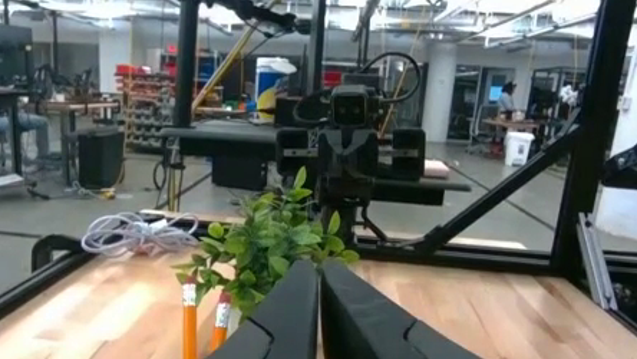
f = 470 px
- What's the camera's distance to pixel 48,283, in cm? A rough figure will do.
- ~58 centimeters
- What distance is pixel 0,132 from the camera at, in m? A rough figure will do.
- ~4.00 meters
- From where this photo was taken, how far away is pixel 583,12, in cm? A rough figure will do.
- ~443 centimeters
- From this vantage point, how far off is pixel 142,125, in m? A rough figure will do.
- ~4.55 meters
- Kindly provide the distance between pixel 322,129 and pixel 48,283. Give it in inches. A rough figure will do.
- ~16 inches
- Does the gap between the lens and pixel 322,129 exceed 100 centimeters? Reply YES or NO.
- NO
